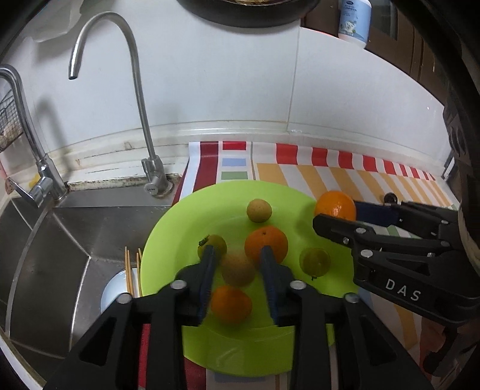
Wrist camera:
The distance from the camera to the green plate is 18 cm.
Edge to edge, the brownish round fruit spans 3 cm.
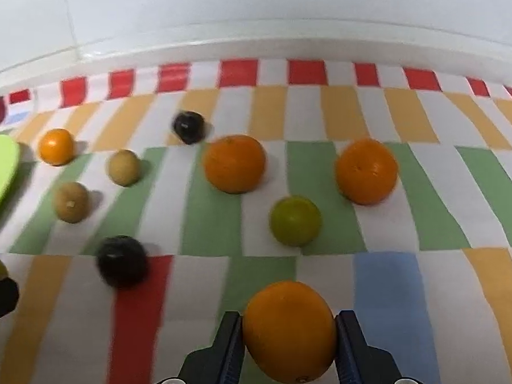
The distance from the camera to the striped cloth is 23 cm.
Edge to edge, the green fruit spans 3 cm.
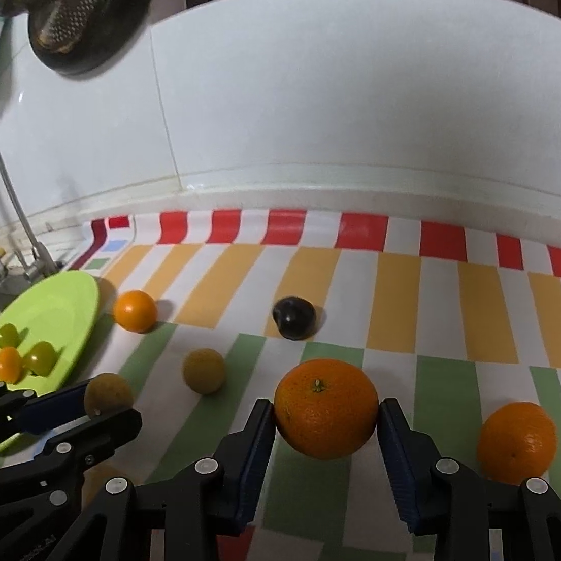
The distance from the camera to the large orange is 11 cm.
Edge to edge, the large orange spans 4 cm.
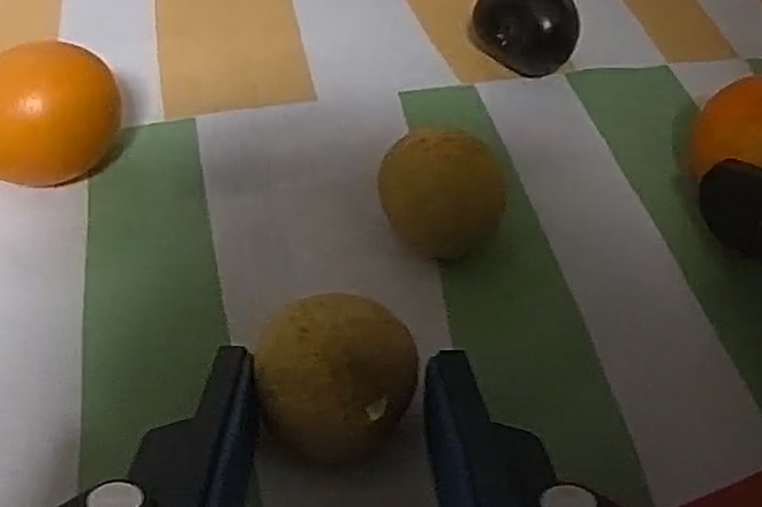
The distance from the camera to the striped cloth is 20 cm.
